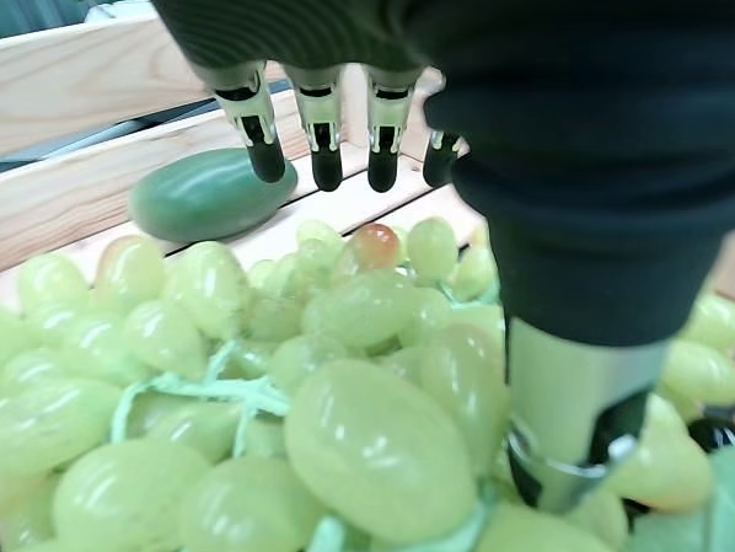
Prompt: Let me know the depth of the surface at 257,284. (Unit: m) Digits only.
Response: 0.177

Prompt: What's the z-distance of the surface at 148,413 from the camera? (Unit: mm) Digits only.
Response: 110

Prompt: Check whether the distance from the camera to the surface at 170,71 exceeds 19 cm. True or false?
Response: True.

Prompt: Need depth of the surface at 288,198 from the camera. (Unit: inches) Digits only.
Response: 13.2

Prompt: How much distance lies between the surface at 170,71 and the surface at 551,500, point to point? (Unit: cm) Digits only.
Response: 38.5

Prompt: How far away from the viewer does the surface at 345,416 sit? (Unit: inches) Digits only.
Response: 3.0

